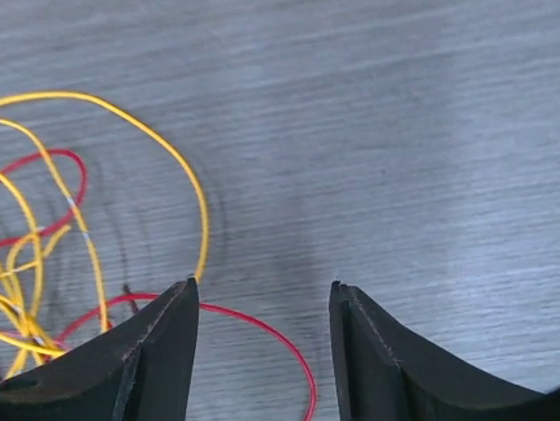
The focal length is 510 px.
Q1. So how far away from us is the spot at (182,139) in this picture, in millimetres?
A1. 196 millimetres

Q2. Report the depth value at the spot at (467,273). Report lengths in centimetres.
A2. 18.8 centimetres

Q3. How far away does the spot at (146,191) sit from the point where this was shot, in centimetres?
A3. 19.7 centimetres

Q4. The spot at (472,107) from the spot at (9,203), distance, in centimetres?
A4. 18.2 centimetres

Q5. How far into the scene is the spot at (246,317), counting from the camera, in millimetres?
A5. 178 millimetres

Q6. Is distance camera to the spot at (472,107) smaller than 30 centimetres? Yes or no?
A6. Yes

